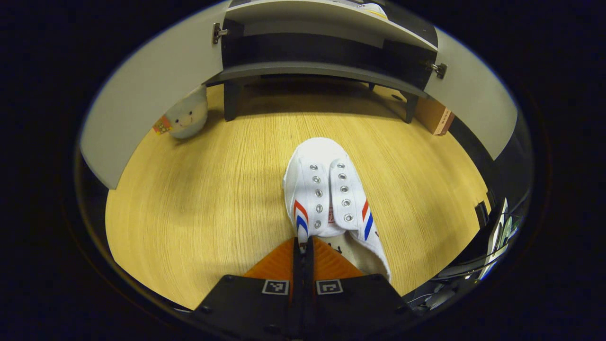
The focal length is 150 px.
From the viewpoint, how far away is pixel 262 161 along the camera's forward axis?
0.225m

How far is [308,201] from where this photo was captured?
0.141m

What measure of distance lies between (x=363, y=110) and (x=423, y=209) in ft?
0.993

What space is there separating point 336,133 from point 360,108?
0.157 m

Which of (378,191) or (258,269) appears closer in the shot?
(258,269)

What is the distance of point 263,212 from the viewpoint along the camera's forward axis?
17.9 centimetres

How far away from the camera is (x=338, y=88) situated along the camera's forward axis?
0.419m

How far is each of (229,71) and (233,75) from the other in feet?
0.041

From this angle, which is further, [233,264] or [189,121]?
[189,121]

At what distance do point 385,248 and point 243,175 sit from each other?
0.230 meters

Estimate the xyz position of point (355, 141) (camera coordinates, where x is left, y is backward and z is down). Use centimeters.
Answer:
(-10.0, -26.6, -6.8)

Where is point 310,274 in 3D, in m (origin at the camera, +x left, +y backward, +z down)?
(-0.006, -0.079, 0.076)

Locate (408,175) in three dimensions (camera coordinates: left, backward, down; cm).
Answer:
(-19.5, -22.9, 0.5)

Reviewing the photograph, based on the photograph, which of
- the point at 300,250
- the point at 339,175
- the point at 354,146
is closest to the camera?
the point at 300,250

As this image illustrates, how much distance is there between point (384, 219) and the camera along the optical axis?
0.181 meters

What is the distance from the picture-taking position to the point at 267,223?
0.171m

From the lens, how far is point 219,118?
0.289 meters

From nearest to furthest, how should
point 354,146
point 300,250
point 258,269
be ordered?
point 258,269
point 300,250
point 354,146

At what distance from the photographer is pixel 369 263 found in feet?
0.423

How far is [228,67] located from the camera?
185mm

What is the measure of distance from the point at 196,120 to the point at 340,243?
0.330 metres

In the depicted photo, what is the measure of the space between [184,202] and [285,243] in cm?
16.9

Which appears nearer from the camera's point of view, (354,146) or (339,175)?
(339,175)
